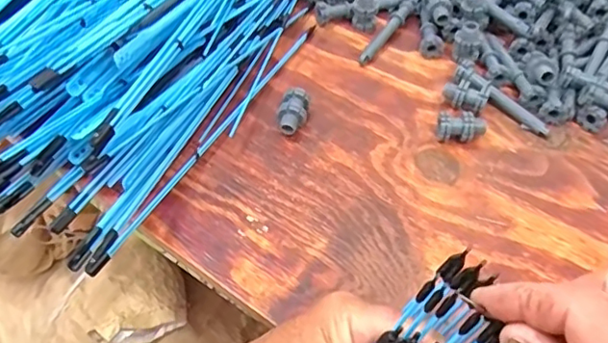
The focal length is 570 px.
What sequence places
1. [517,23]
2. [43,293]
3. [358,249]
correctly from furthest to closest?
[43,293]
[517,23]
[358,249]

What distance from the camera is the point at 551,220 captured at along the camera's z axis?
429 millimetres

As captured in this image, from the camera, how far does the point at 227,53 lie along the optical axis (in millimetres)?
508

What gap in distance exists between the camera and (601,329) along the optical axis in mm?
193

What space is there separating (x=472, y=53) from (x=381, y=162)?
15.4 centimetres

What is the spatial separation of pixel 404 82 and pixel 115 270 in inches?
16.25

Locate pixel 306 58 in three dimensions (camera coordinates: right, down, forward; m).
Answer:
(0.002, -0.108, 0.547)

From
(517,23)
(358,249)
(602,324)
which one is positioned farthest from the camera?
(517,23)

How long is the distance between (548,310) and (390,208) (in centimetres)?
22.8

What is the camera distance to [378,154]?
1.540 ft

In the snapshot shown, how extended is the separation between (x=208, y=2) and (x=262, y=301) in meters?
0.28

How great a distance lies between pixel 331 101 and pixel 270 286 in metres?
0.19

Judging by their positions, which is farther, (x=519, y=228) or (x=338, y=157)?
(x=338, y=157)

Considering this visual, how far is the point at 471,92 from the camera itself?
0.49m

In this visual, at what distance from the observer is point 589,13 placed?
545mm

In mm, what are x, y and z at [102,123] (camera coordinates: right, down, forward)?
(-155, -37, 441)

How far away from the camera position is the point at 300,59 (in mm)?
545

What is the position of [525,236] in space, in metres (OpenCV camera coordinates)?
(0.163, 0.048, 0.420)

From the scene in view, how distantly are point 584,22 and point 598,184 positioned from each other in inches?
6.98

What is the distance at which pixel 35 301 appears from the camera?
0.91 meters

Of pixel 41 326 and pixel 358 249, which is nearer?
pixel 358 249

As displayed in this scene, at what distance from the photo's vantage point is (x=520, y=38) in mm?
531

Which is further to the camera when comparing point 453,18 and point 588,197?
point 453,18
